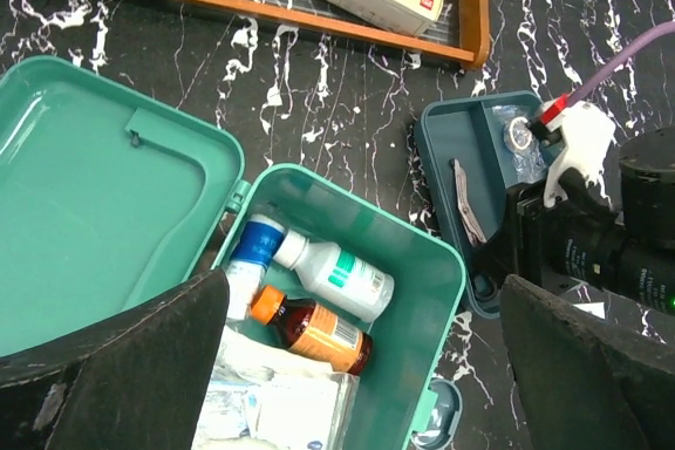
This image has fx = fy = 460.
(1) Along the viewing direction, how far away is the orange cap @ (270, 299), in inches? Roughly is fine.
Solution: roughly 14 in
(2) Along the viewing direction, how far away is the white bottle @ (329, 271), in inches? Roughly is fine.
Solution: roughly 14 in
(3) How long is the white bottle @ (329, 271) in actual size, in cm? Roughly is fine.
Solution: roughly 10 cm
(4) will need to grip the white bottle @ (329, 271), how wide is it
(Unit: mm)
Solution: roughly 41 mm
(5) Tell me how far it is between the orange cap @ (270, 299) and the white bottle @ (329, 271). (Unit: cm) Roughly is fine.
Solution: roughly 5 cm
